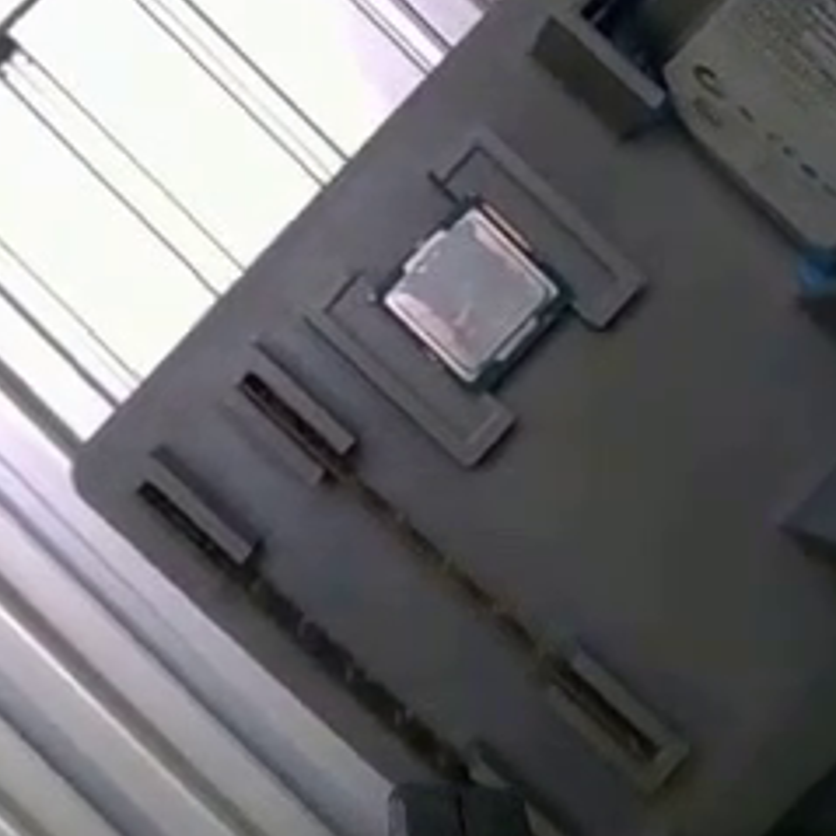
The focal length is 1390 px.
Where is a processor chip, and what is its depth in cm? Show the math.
Location: (470, 292)
Endpoints: (423, 244), (524, 346)
Size in the image = √((524 − 423)² + (346 − 244)²) = 144 px
True size ≈ 3.5 cm
Distance from the camera = focal length × true size ÷ size in the image = 1390 × 3.5 ÷ 144 = 33.8 cm
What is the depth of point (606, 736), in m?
0.334
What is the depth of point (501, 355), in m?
0.340
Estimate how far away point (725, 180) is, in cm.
34.9
